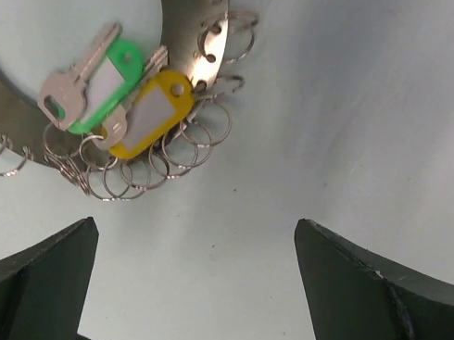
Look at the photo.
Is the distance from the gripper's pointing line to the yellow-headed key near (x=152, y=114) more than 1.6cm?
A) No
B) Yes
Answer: B
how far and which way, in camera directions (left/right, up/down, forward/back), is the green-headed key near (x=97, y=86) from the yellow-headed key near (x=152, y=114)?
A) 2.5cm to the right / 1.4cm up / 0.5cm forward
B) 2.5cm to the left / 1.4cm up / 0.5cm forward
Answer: B
